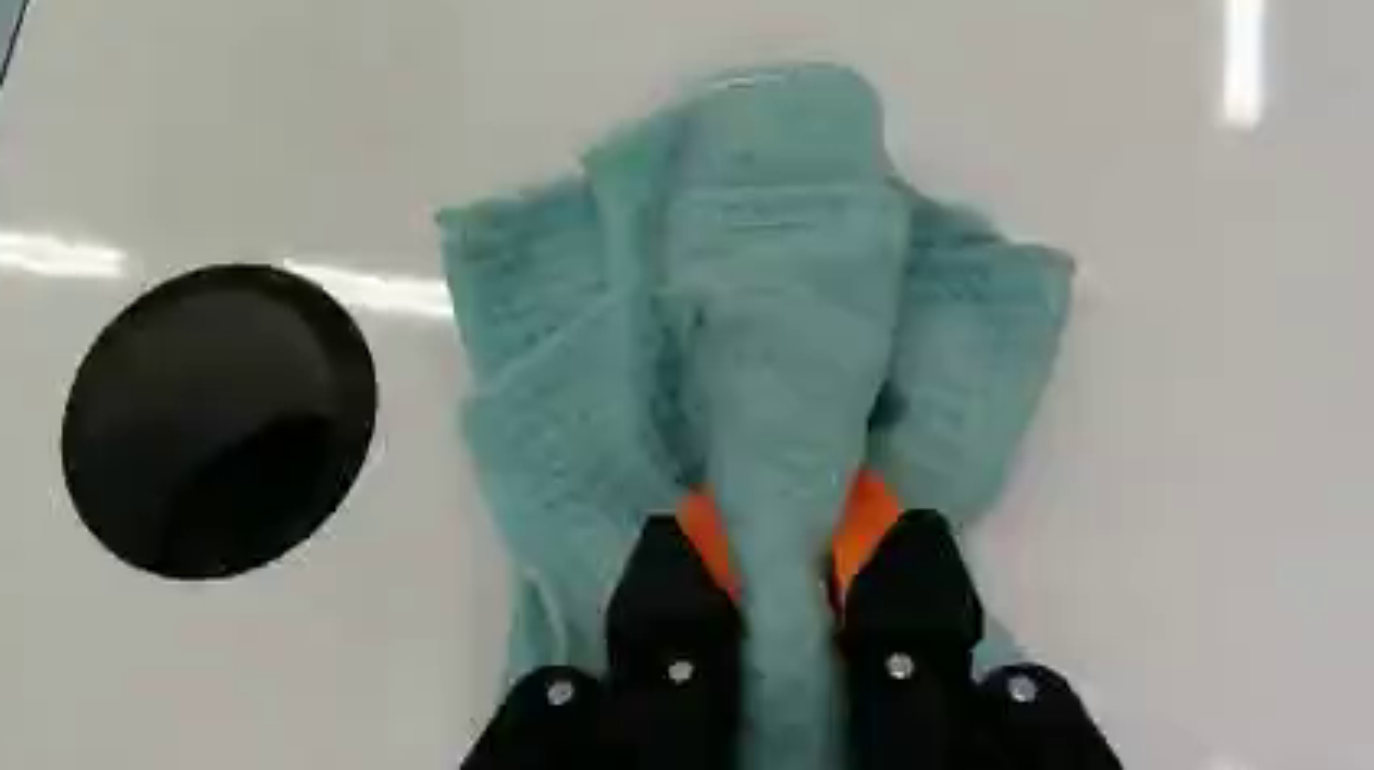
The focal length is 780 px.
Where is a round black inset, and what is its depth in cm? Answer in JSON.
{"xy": [220, 409], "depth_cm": 22.0}
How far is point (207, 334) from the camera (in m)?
0.225
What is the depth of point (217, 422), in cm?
21.9
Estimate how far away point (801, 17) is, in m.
0.246
